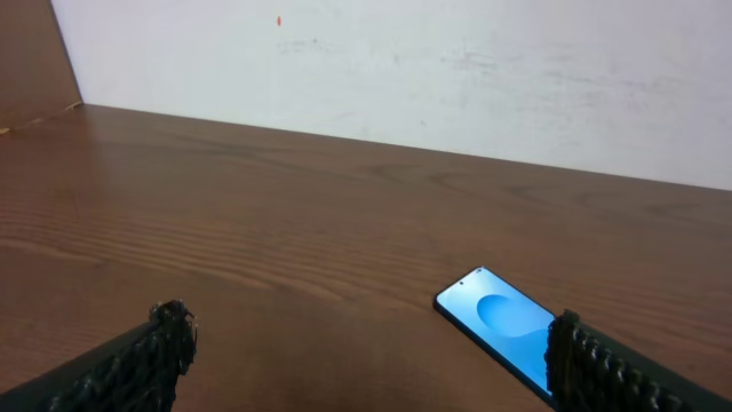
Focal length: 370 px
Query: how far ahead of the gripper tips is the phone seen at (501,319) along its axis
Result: 16.8cm from the fingertips.
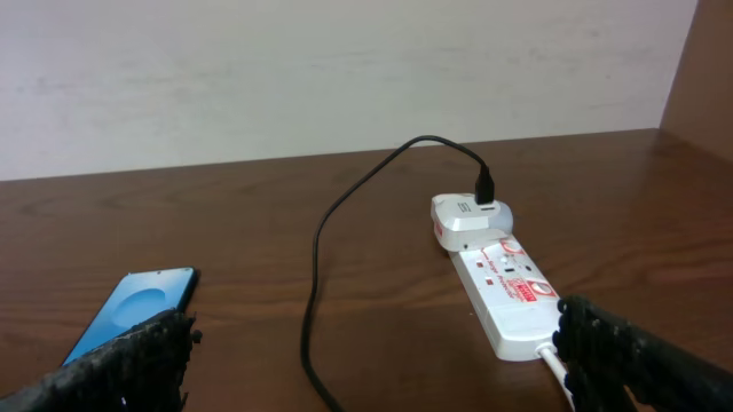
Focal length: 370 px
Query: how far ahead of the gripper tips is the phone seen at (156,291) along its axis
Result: 20.5cm from the fingertips.
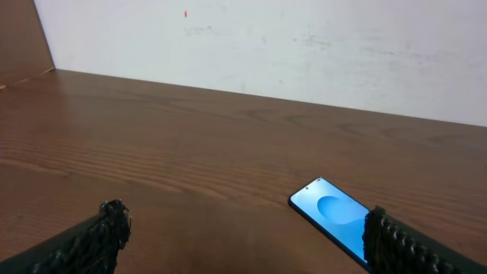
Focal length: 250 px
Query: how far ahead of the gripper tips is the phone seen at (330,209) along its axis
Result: 17.2cm from the fingertips.
